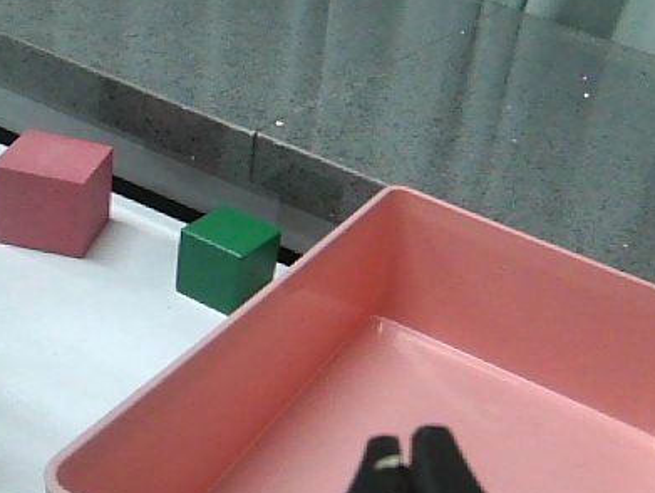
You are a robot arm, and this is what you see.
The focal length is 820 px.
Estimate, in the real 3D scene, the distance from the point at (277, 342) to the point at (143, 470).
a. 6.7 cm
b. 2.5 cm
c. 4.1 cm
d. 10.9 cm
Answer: d.
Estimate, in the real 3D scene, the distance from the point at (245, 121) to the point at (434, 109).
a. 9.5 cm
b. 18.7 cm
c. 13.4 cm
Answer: b.
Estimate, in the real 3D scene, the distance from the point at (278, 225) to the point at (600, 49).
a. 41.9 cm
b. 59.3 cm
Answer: b.
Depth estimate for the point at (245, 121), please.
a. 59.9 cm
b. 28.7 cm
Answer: a.
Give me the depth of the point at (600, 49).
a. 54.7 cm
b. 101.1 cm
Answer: b.
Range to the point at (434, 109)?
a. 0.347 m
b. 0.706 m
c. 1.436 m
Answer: b.
